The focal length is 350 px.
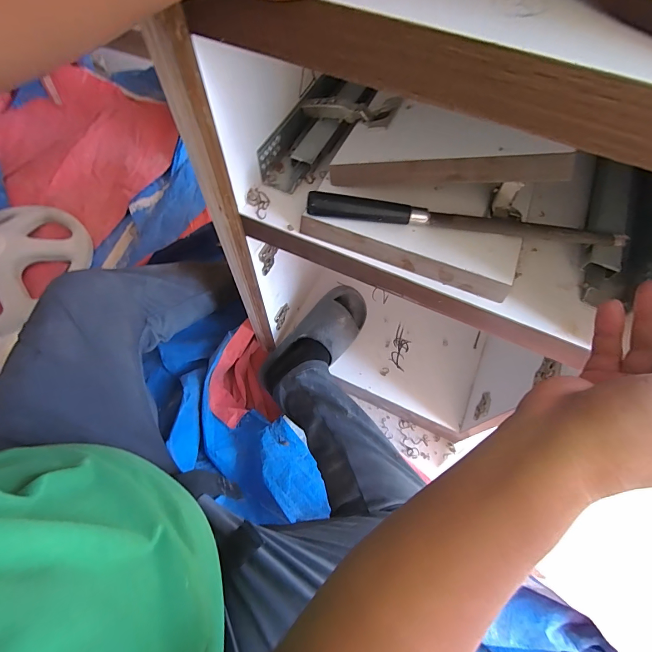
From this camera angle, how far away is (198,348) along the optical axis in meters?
0.777

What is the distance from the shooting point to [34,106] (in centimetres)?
119.0

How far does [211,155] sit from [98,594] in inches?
14.33

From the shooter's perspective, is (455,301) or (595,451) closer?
(595,451)

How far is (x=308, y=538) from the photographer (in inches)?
16.55

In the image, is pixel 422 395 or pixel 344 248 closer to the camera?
pixel 344 248

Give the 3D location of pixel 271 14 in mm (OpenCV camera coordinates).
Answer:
(-33, -187, 209)

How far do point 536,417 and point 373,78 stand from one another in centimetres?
23.0

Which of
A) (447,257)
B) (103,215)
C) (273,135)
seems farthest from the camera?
(103,215)

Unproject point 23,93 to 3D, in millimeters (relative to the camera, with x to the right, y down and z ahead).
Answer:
(-992, -763, 1148)

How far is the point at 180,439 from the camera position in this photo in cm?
64.9

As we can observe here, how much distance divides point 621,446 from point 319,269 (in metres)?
0.683

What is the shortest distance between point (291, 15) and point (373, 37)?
0.052 m

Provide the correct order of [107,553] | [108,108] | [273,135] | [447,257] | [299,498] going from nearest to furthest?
1. [107,553]
2. [447,257]
3. [273,135]
4. [299,498]
5. [108,108]

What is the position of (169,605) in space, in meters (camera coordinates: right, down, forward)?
(-0.112, 0.200, 0.250)

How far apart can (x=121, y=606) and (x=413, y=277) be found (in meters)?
0.355

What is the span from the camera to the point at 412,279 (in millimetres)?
377

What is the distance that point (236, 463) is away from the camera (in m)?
0.714

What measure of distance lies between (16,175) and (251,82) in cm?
120.7

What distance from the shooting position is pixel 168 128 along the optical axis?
3.773 feet

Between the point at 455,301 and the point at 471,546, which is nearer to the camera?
the point at 471,546

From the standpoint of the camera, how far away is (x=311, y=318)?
0.712m

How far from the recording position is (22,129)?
121.1 centimetres
